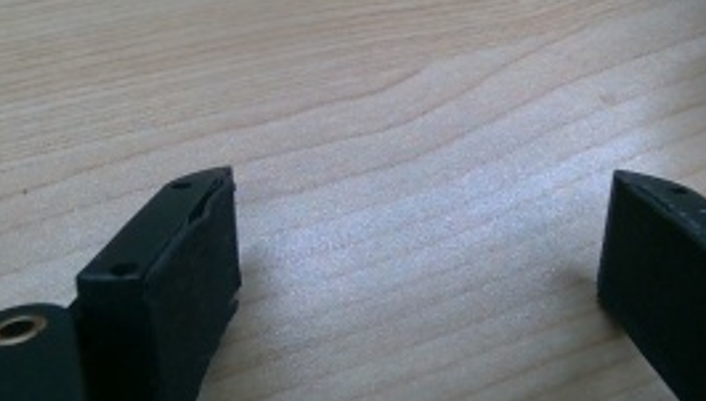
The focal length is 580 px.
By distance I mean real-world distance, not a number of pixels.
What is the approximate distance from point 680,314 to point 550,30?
87 mm

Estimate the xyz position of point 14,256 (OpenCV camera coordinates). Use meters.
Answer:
(-0.066, 0.011, 0.113)

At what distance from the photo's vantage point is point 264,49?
13.5cm

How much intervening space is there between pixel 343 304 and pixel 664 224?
0.057 meters

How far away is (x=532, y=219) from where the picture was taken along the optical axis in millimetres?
115

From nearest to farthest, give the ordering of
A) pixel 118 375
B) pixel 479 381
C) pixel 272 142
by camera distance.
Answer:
pixel 118 375 < pixel 479 381 < pixel 272 142

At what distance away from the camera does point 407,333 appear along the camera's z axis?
0.346 feet

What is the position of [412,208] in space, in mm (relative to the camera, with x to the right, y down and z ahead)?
(12, 2, 116)

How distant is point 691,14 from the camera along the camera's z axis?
0.455 feet

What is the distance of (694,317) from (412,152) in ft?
0.216

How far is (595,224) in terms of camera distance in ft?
0.374

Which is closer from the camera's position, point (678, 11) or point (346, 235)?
point (346, 235)

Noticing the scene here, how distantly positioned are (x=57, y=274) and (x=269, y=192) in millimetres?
43

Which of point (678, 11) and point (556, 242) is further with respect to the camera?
point (678, 11)

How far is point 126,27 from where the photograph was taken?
139 millimetres

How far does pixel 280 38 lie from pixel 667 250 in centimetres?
9.7

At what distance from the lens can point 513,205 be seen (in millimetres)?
116

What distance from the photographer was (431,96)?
0.129 m

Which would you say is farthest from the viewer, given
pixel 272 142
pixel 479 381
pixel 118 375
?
pixel 272 142

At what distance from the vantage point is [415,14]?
0.458 feet

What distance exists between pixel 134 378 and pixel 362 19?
0.329 feet

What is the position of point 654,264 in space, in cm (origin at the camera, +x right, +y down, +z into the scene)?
(3.9, 0.8, 7.4)

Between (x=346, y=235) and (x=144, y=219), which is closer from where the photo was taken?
(x=144, y=219)
